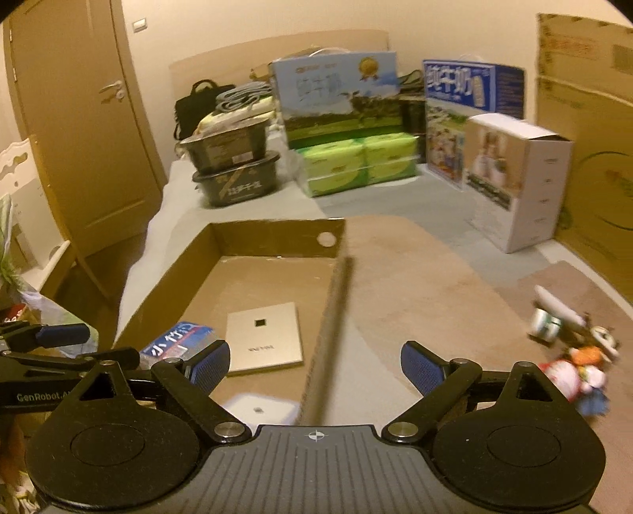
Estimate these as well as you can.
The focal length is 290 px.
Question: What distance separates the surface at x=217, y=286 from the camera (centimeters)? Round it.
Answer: Roughly 41 centimeters.

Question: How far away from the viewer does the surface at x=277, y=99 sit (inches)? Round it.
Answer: Estimated at 21 inches.

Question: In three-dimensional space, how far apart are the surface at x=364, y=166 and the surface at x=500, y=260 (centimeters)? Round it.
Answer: roughly 34 centimeters

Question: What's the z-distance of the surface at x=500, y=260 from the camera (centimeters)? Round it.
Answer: It's 38 centimeters away.

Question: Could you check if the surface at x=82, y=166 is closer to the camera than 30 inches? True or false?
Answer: false

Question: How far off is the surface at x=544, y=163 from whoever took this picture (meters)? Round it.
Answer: 0.30 meters from the camera.

